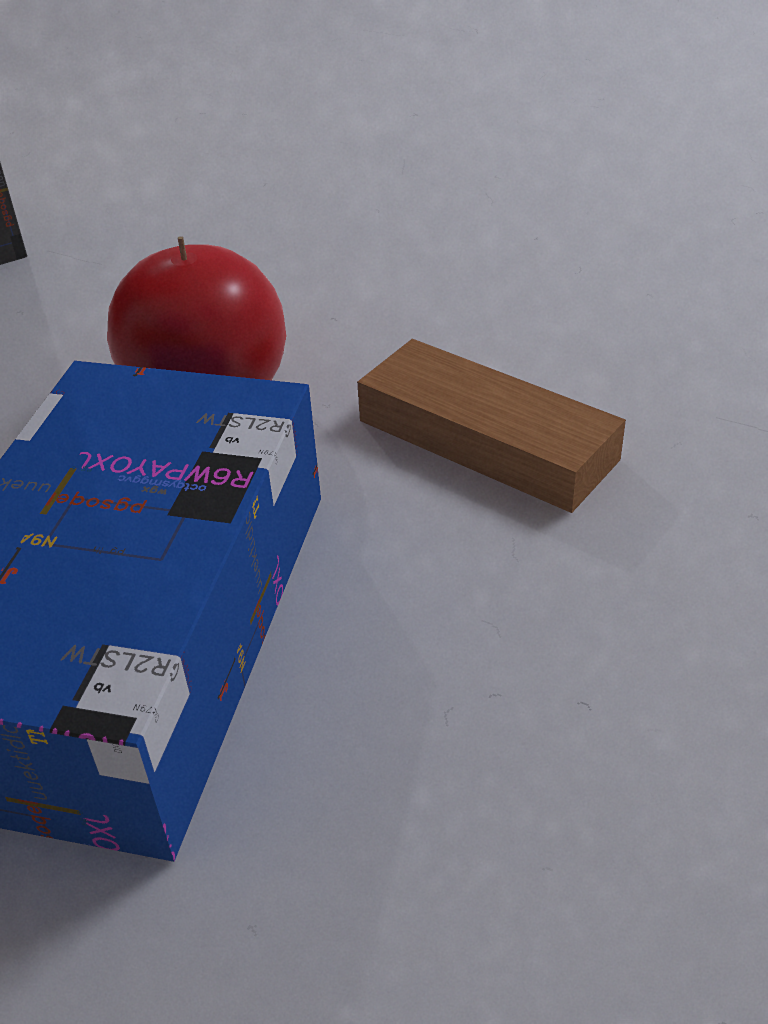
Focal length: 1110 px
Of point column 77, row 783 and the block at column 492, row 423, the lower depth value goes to point column 77, row 783.
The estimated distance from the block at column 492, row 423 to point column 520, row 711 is 13.7 cm.
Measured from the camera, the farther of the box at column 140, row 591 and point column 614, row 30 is point column 614, row 30.
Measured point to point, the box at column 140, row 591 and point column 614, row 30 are 71.1 cm apart.
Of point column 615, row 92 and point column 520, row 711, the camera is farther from point column 615, row 92.
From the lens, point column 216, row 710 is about 37.0 cm away.
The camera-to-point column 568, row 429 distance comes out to 46.6 cm.
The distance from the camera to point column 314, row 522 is 46.3 cm.
